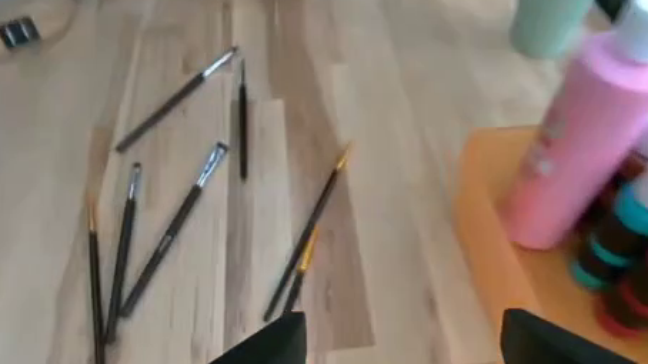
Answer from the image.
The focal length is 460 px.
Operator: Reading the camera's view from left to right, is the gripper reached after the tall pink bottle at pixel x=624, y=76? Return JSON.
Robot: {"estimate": "no"}
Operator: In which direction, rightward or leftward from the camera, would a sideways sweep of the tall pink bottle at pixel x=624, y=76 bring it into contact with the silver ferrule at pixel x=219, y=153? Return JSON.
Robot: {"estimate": "leftward"}
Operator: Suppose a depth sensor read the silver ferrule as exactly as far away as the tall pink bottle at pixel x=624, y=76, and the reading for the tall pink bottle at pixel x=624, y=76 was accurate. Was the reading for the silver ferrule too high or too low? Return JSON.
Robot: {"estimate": "too low"}
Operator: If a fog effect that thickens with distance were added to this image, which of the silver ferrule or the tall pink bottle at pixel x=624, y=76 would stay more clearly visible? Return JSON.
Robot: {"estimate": "the tall pink bottle"}
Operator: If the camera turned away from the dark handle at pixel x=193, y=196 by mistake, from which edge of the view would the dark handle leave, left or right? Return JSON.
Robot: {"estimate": "left"}
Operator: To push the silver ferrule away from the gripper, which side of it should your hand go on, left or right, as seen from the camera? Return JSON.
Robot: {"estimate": "right"}
